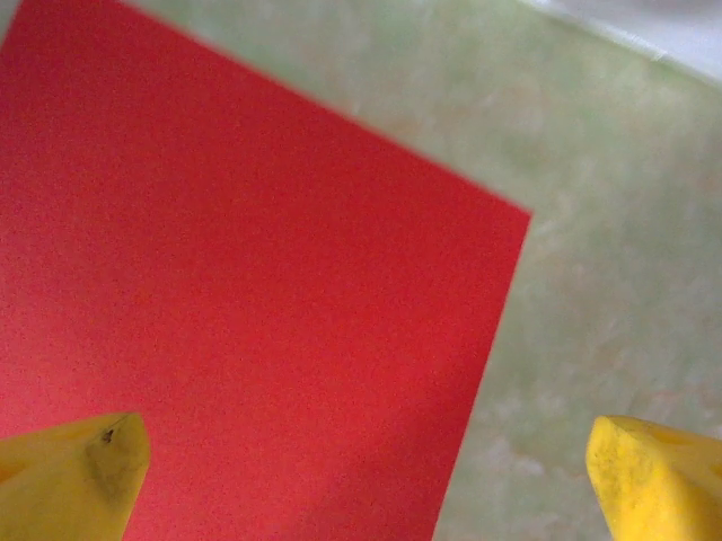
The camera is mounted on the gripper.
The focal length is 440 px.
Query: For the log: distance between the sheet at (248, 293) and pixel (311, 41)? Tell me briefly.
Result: I get 93 mm.
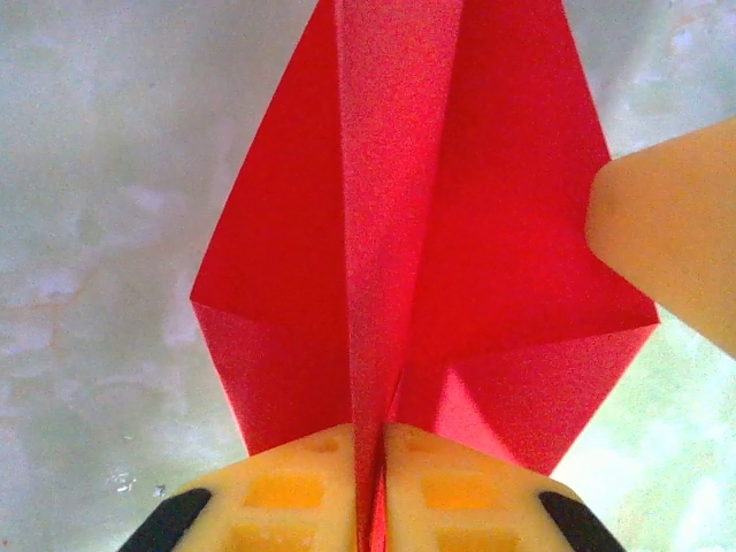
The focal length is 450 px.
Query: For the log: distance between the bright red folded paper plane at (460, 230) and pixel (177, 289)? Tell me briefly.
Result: I get 59 mm.
